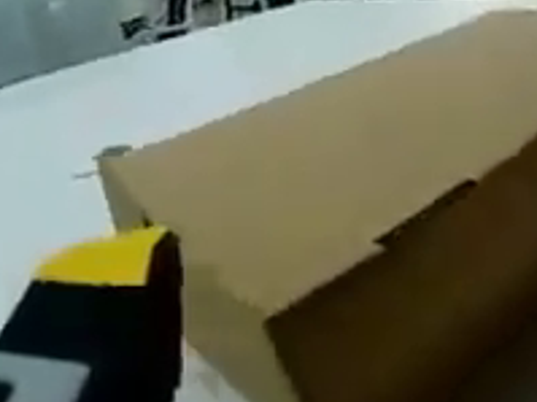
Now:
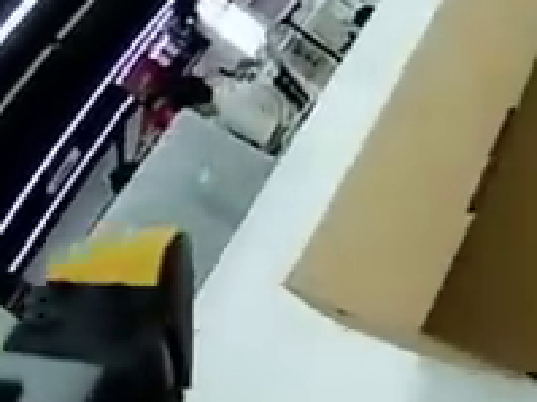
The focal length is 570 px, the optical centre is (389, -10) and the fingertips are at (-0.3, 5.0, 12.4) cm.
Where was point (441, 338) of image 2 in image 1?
[271, 340]
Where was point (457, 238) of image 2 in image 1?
[350, 259]
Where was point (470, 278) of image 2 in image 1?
[339, 303]
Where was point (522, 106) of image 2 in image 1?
[479, 185]
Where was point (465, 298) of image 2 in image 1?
[317, 319]
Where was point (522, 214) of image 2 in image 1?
[407, 280]
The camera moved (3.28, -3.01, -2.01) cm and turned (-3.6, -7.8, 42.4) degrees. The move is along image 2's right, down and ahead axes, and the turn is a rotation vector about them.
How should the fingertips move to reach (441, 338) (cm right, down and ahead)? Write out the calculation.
Match in image 1: (271, 340)
Lens distortion: large, but it mostly cancels out here
With the camera's turn undone = (271, 340) rotated by (3.6, 7.8, -42.4) degrees = (592, 260)
Disparity in x = 592 - 441 = 151 px
Pixels from centre = 592 - 389 = 203 px
Depth = (focal length * move right - pixels from centre * move ahead) / disparity = (570 * 3.28 - 203 * (-2.01)) / 151 = (1869.6 - (-408.03)) / 151 = 2277.63 / 151 = 15.1 cm
Right of the camera: about 1.6 cm
Down from the camera: about 10.7 cm
Offset = (right, down, depth) - fingertips = (1.6, 10.7, 15.1) - (-0.3, 5.0, 12.4) = (1.9, 5.7, 2.7) cm
Between the fingers? no
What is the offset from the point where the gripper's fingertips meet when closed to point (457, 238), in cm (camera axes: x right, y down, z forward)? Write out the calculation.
Match in image 1: (350, 259)
Lens distortion: large, but it mostly cancels out here
With the camera's turn undone = (350, 259) rotated by (3.6, 7.8, -42.4) degrees = (599, 154)
Disparity in x = 599 - 457 = 142 px
Pixels from centre = 599 - 389 = 210 px
Depth = (focal length * move right - pixels from centre * move ahead) / disparity = (570 * 3.28 - 210 * (-2.01)) / 142 = (1869.6 - (-422.1)) / 142 = 2291.7 / 142 = 16.1 cm
Right of the camera: about 2.1 cm
Down from the camera: about 7.5 cm
Offset = (right, down, depth) - fingertips = (2.1, 7.5, 16.1) - (-0.3, 5.0, 12.4) = (2.4, 2.5, 3.7) cm
Between the fingers? no
